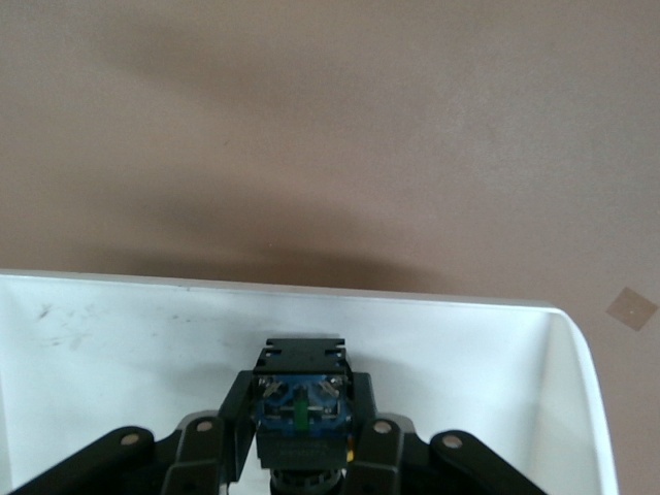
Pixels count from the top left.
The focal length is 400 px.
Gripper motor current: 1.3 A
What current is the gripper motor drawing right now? 1.3 A
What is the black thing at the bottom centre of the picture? Part of a robot gripper
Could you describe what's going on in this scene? A black robot gripper is over a white, open container with a rounded corner. The container sits against a plain brownish surface with soft shadows on it. A small darker square mark shows on that surface at the right.
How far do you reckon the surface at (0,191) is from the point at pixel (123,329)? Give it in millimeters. 265 mm.
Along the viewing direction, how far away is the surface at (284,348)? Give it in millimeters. 149 mm.
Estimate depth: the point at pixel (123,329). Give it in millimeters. 164 mm.
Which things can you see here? White container, black gripper, brownish surface, small brown square
